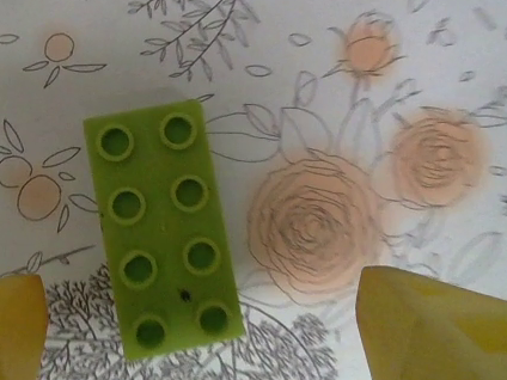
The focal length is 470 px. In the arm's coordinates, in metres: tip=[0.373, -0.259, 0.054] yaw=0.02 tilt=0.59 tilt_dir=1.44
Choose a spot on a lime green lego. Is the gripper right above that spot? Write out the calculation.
Lime green lego: pixel (177, 302)
Where the gripper would land: (192, 271)
Error right in the picture ~ -0.003 m
Error up in the picture ~ -0.008 m
Picture right, in the arm's axes = (cos(yaw), sin(yaw)) = (cos(0.02), sin(0.02)) = (1.000, 0.020)
Picture up, in the arm's axes = (-sin(yaw), cos(yaw)) = (-0.020, 1.000)
Move = error right * picture right + error up * picture up = -0.003 * (1.000, 0.020) + (-0.008) * (-0.020, 1.000) = (-0.003, -0.008) m
Target = tip + move = (0.373, -0.259) + (-0.003, -0.008) = (0.370, -0.267) m
Length of the move = sqrt((-0.003)**2 + (-0.008)**2) = 0.009 m
Lined up (within 0.02 m)? 0.009 < 0.02, so yes
